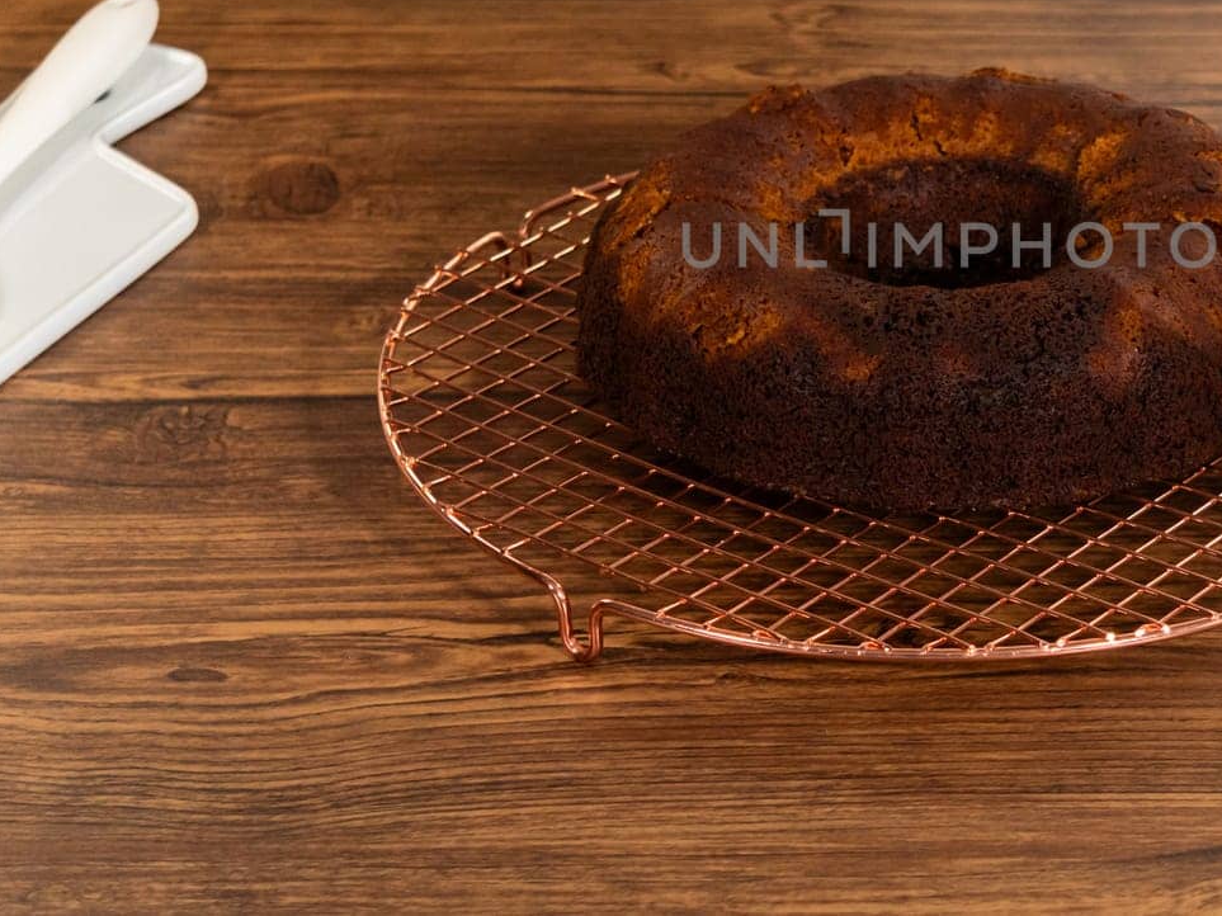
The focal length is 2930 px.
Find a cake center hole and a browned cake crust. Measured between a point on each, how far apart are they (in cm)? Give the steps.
Cake center hole: at (946, 222), depth: about 95.2 cm
Browned cake crust: at (944, 333), depth: about 84.8 cm
Offset across the image: about 3.2 cm
Depth offset = 95.2 - 84.8 = 10.4 cm
Straight-line distance = sqrt(offset across the image^2 + depth offset^2) = sqrt(3.2^2 + 10.4^2) = 10.9 cm
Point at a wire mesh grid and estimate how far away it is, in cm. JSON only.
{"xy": [924, 574], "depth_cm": 84.0}
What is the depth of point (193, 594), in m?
0.847
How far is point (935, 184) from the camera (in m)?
0.949
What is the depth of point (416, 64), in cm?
114.4
